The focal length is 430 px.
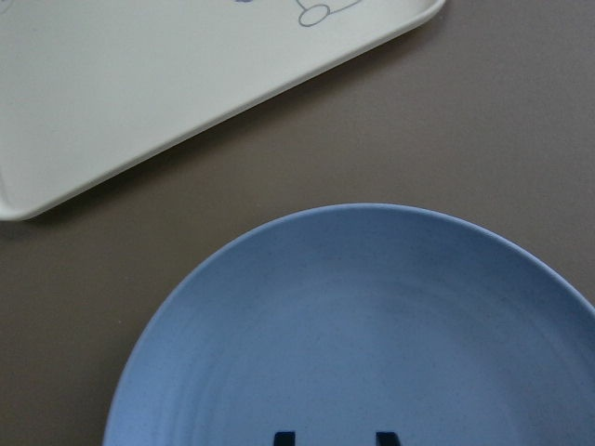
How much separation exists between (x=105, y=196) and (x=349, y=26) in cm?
17.0

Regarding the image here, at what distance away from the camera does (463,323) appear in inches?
7.55

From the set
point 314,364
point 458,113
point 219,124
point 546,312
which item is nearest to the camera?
point 546,312

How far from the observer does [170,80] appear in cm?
25.6

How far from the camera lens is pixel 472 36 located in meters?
0.233

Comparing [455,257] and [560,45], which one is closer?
[455,257]

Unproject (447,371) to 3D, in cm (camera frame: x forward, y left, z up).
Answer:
(19.0, -6.6, -6.6)

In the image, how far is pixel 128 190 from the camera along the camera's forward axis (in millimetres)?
244

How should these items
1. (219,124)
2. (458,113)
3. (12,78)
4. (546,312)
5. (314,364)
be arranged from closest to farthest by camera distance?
(546,312) → (314,364) → (458,113) → (219,124) → (12,78)

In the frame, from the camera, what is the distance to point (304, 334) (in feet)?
0.664

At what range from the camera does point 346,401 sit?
0.194 meters

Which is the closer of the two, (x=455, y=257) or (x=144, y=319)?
(x=455, y=257)

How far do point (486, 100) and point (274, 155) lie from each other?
0.376ft

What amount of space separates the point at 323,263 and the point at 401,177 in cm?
6.2

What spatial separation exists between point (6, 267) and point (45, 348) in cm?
5.5

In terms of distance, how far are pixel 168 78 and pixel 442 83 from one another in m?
0.157

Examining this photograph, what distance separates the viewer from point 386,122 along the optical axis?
229mm

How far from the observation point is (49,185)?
0.252 meters

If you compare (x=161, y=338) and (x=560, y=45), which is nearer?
(x=161, y=338)

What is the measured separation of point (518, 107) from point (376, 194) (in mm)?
85

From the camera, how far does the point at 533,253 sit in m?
0.201

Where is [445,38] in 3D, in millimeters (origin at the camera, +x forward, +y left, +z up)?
(236, -81, 101)

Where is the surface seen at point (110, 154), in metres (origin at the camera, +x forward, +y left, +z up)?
(0.250, 0.110, 0.039)
